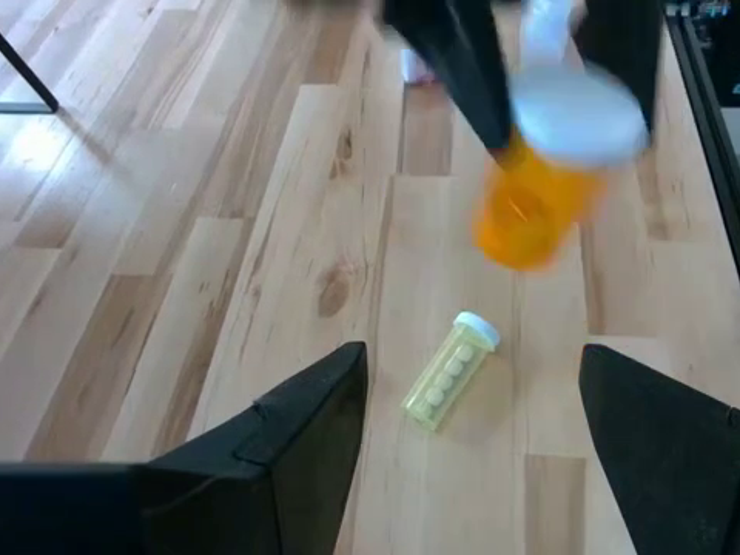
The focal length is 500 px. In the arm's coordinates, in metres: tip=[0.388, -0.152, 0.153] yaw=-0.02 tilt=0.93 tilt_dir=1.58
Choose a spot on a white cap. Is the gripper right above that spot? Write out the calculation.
White cap: at (577, 108)
Going straight down, the gripper lands at: (475, 502)
Error right in the image ≈ 0.033 m
Error up in the image ≈ 0.086 m
Image right, in the arm's axes = (cos(yaw), sin(yaw)) = (cos(-0.02), sin(-0.02)) = (1.000, -0.020)
Image up, in the arm's axes = (-sin(yaw), cos(yaw)) = (0.020, 1.000)
Move = error right × image right + error up × image up = 0.033 × (1.000, -0.020) + 0.086 × (0.020, 1.000) = (0.035, 0.085) m
New position = tip + move = (0.388, -0.152) + (0.035, 0.085) = (0.423, -0.067) m
Length of the move = √(0.035² + 0.085²) = 0.092 m
Lined up (within 0.02 m)? 0.092 ≥ 0.02, so no
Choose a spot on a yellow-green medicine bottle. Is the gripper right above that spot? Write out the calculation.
Yellow-green medicine bottle: at (470, 344)
Going straight down, the gripper lands at: (475, 502)
Error right in the image ≈ 0.000 m
Error up in the image ≈ 0.085 m
Image right, in the arm's axes = (cos(yaw), sin(yaw)) = (cos(-0.02), sin(-0.02)) = (1.000, -0.020)
Image up, in the arm's axes = (-sin(yaw), cos(yaw)) = (0.020, 1.000)
Move = error right × image right + error up × image up = 0.000 × (1.000, -0.020) + 0.085 × (0.020, 1.000) = (0.002, 0.085) m
New position = tip + move = (0.388, -0.152) + (0.002, 0.085) = (0.390, -0.067) m
Length of the move = √(0.002² + 0.085²) = 0.085 m
Lined up (within 0.02 m)? 0.085 ≥ 0.02, so no
